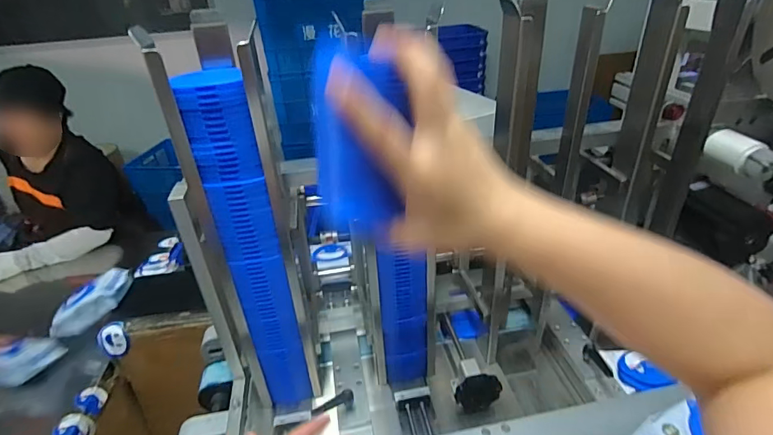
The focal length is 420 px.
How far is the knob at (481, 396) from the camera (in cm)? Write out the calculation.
Edges: (454, 393), (500, 393)
True size ≈ 7.5 cm
Apparent size = 500 - 454 = 46 px
Distance from the camera = focal length · true size / apparent size = 420 · 7.5 / 46 = 68.5 cm
